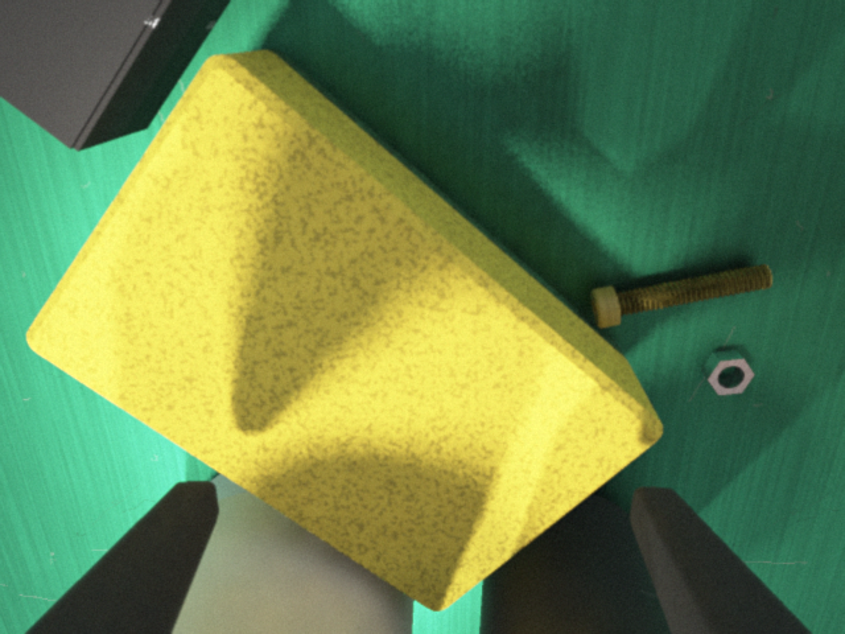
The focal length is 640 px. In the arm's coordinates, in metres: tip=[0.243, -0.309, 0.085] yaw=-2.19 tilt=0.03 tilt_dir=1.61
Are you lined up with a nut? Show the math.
Nut: at (732, 381)
Going straight down, the gripper lands at: (427, 444)
Error right in the image ≈ 0.076 m
Error up in the image ≈ -0.003 m
Image right, in the arm's axes = (cos(yaw), sin(yaw)) = (cos(-2.19), sin(-2.19)) = (-0.580, -0.814)
Image up, in the arm's axes = (-sin(yaw), cos(yaw)) = (0.814, -0.580)
Move = error right * image right + error up * image up = 0.076 * (-0.580, -0.814) + (-0.003) * (0.814, -0.580) = (-0.047, -0.060) m
Goal = tip + move = (0.243, -0.309) + (-0.047, -0.060) = (0.196, -0.369) m
Length of the move = sqrt((-0.047)^2 + (-0.060)^2) = 0.076 m
Lined up (within 0.02 m)? 0.076 >= 0.02, so no
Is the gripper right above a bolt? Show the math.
Bolt: at (676, 293)
Going straight down, the gripper lands at: (427, 444)
Error right in the image ≈ 0.056 m
Error up in the image ≈ 0.023 m
Image right, in the arm's axes = (cos(yaw), sin(yaw)) = (cos(-2.19), sin(-2.19)) = (-0.580, -0.814)
Image up, in the arm's axes = (-sin(yaw), cos(yaw)) = (0.814, -0.580)
Move = error right * image right + error up * image up = 0.056 * (-0.580, -0.814) + 0.023 * (0.814, -0.580) = (-0.014, -0.059) m
Goal = tip + move = (0.243, -0.309) + (-0.014, -0.059) = (0.229, -0.368) m
Length of the move = sqrt((-0.014)^2 + (-0.059)^2) = 0.061 m
Lined up (within 0.02 m)? 0.061 >= 0.02, so no
